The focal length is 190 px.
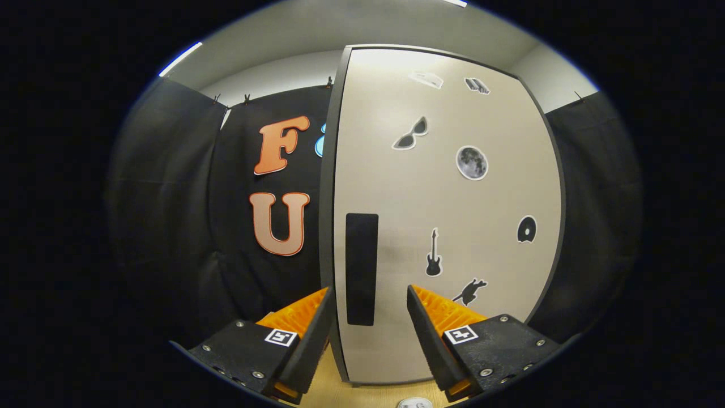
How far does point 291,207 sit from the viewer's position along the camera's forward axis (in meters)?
0.680

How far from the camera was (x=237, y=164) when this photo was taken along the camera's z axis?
0.699 m

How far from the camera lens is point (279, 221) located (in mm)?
685

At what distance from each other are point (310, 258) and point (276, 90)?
1.077 metres

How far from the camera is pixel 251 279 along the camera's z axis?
0.673 m

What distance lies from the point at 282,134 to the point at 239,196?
0.375m

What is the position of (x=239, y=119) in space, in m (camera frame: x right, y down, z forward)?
(-0.718, -0.589, 0.720)

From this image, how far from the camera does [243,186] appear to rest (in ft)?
2.276

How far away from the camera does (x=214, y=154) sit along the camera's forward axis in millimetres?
697

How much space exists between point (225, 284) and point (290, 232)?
1.665 ft

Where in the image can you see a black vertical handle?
(361, 269)

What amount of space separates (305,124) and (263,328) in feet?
2.782

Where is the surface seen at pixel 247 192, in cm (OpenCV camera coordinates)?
(-53.1, -9.6, 69.3)

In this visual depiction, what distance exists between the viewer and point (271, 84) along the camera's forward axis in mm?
783

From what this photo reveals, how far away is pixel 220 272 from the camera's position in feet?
2.083

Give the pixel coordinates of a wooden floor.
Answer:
(362, 394)
